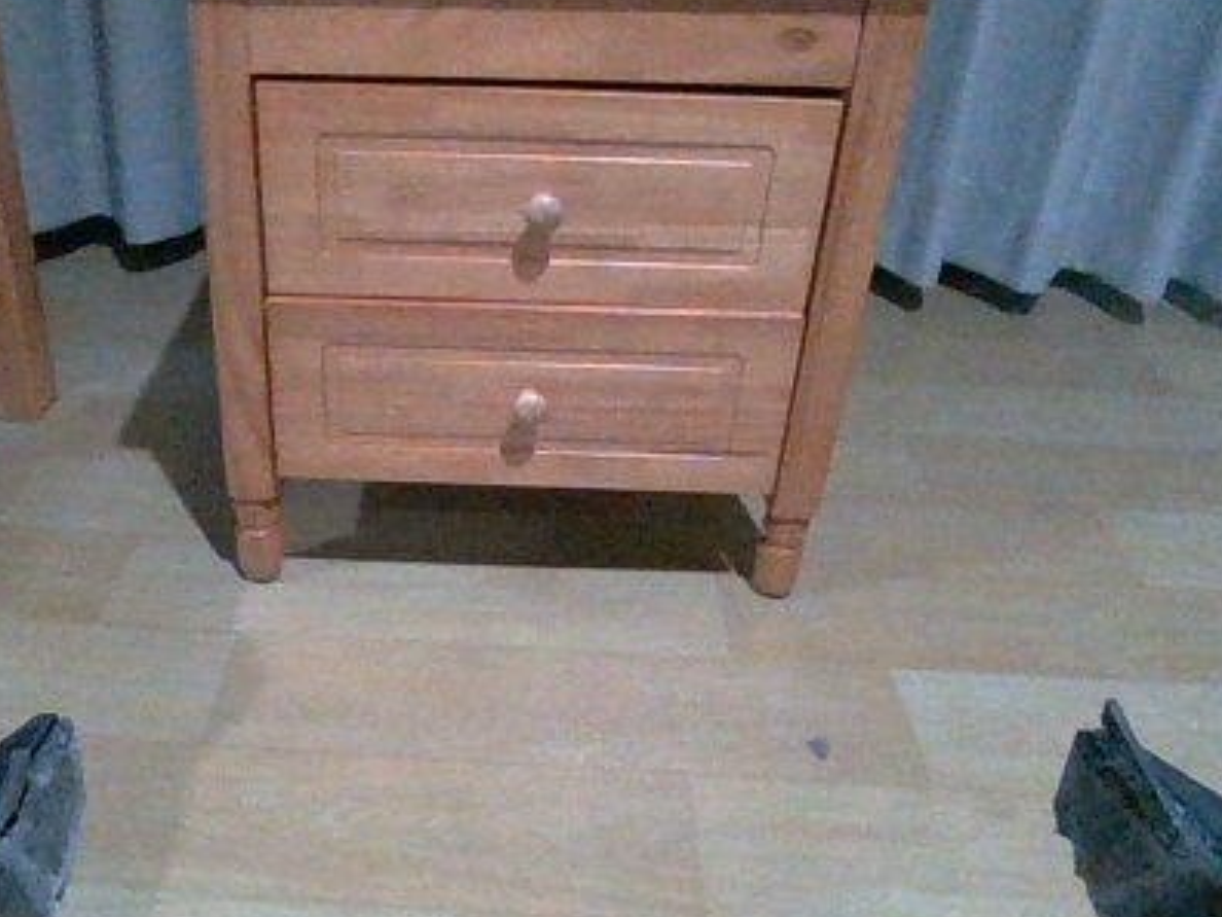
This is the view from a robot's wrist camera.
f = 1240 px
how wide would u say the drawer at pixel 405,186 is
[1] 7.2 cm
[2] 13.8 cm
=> [2]
